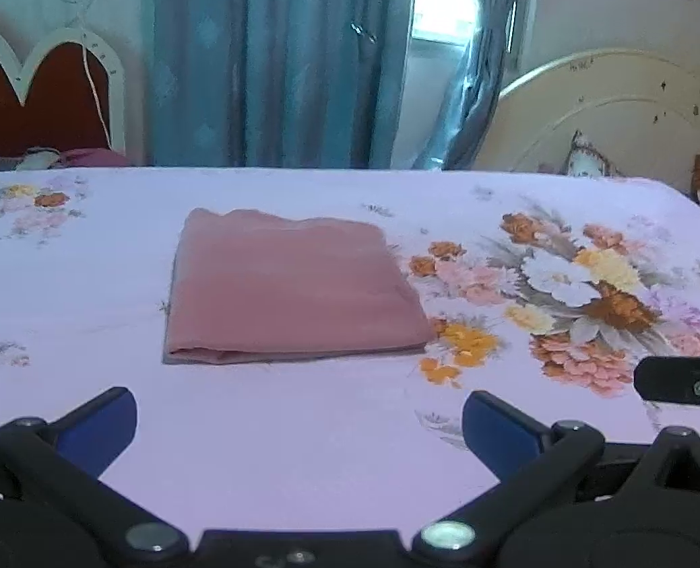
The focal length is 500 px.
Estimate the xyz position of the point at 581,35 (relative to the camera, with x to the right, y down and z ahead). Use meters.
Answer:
(0.940, -0.969, 1.650)

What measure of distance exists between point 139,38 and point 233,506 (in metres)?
1.613

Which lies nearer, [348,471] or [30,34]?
[348,471]

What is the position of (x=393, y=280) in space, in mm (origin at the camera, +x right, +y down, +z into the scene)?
(45, -4, 517)

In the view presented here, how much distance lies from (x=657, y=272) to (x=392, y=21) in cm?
119.8

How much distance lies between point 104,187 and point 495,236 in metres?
0.604

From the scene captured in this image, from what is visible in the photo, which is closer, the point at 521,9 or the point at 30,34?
the point at 30,34

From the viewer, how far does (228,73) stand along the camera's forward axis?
1482 mm

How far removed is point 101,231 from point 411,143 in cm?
140.1

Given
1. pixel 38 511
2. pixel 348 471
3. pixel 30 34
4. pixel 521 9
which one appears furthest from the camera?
pixel 521 9

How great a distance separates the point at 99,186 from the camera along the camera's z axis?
708mm

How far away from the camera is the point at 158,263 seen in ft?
1.727

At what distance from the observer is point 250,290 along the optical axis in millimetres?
474

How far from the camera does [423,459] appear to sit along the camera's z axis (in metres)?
0.318

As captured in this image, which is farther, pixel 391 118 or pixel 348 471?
pixel 391 118

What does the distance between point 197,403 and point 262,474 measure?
0.082m

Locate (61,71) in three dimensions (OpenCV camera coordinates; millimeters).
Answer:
(-958, -722, 1367)

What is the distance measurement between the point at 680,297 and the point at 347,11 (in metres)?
1.333

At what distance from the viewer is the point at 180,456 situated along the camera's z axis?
11.79 inches

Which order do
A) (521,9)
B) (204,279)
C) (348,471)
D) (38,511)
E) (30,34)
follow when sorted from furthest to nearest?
(521,9) → (30,34) → (204,279) → (348,471) → (38,511)

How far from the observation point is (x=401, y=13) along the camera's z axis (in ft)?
4.779

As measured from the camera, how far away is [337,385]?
374mm

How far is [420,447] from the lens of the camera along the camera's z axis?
0.328m
